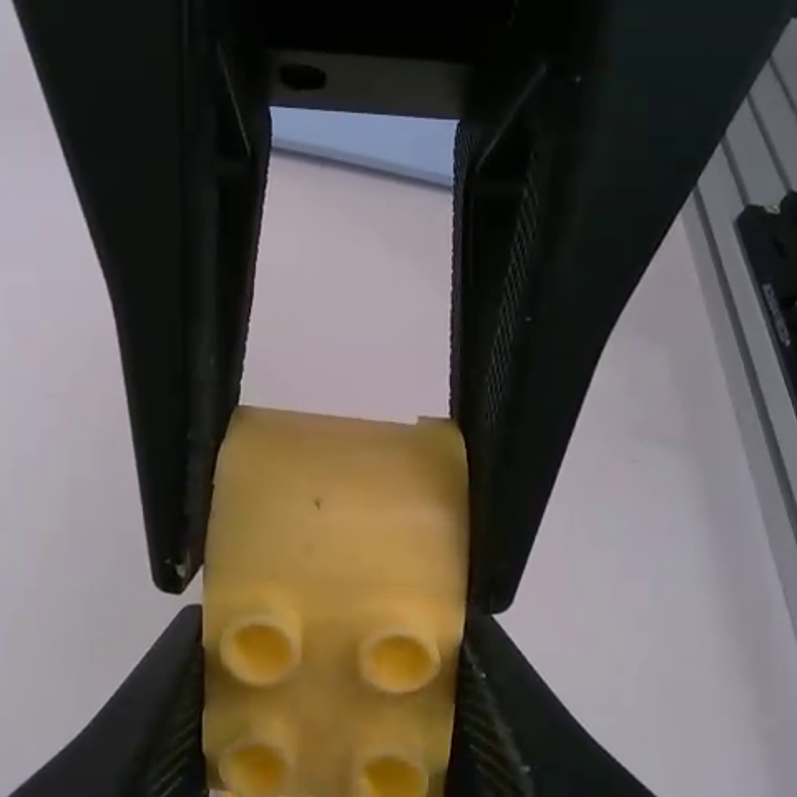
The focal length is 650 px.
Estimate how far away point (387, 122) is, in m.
0.502
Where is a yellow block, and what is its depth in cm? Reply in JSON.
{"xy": [336, 523], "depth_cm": 7.7}
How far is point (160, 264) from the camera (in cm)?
6.1
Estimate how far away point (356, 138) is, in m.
0.483
